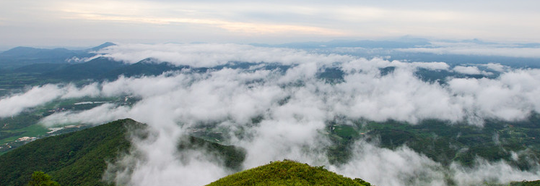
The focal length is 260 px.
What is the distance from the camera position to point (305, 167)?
29.8 m

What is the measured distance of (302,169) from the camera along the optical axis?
95.7 ft

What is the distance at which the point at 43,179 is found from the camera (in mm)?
33290

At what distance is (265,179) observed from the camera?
2726cm

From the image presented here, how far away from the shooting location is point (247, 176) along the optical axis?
28.6 m

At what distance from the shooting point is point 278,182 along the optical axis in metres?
26.5
